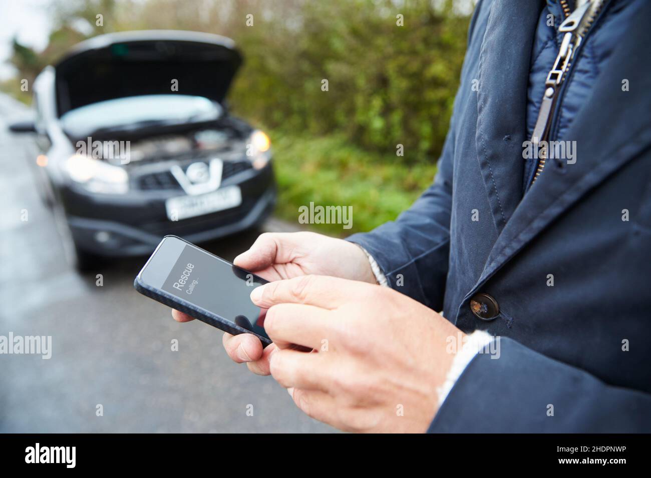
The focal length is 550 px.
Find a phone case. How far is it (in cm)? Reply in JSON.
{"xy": [193, 310], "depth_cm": 44.9}
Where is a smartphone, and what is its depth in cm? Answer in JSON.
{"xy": [202, 287], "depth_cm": 46.6}
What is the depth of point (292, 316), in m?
0.345
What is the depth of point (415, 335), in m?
0.332
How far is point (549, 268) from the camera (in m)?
0.335
